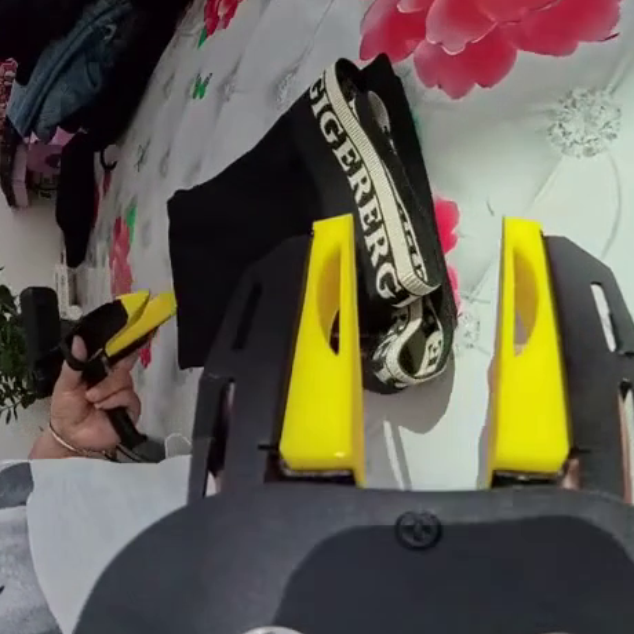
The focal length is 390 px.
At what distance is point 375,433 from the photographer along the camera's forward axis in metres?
0.230

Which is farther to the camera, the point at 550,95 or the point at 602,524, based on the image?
the point at 550,95

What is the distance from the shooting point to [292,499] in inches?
2.26

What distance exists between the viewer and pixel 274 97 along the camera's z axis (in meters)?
0.282

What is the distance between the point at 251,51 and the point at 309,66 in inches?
4.36

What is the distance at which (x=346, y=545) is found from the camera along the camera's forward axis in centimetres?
5.2

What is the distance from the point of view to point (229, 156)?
0.344 metres

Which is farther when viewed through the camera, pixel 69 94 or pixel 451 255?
pixel 69 94

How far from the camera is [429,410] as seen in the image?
0.198 m

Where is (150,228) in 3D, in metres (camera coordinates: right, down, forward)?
(-0.245, -0.117, 0.536)

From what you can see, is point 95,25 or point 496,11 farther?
point 95,25

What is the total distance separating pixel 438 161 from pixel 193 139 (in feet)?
1.118

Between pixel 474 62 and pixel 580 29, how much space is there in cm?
5.6

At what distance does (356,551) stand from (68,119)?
32.49 inches

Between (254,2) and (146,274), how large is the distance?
397mm

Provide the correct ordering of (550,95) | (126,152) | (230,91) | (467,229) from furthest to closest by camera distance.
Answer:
(126,152) → (230,91) → (467,229) → (550,95)

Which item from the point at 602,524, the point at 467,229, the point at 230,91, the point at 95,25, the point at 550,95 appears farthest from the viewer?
the point at 95,25

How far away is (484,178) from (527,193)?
0.023 m

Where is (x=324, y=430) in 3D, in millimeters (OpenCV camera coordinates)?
(1, 21, 72)

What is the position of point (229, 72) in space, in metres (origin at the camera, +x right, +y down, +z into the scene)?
(-0.103, -0.244, 0.347)

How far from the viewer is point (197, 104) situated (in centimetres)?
40.9

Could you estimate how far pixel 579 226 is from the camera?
12.7 centimetres

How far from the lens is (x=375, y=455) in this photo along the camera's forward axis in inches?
9.16
